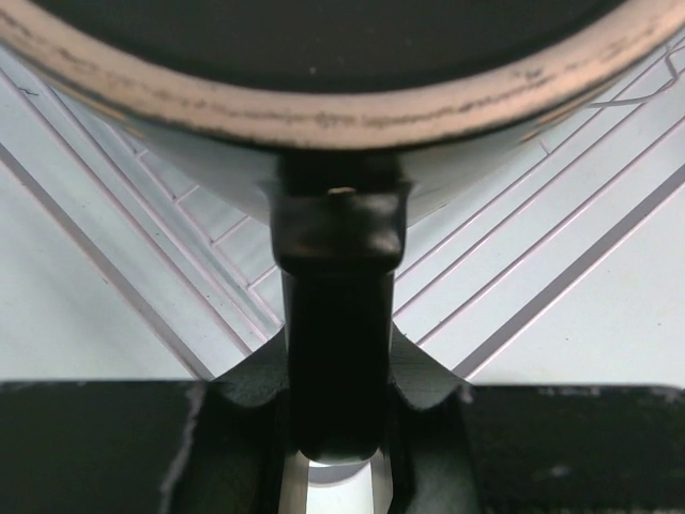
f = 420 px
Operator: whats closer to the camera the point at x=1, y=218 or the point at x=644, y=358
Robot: point at x=1, y=218
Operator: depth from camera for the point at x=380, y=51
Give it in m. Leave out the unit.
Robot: 0.042
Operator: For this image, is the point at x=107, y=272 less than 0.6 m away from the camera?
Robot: Yes
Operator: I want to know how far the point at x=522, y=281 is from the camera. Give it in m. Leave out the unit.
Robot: 0.283
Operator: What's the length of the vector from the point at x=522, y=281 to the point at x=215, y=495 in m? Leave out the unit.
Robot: 0.285
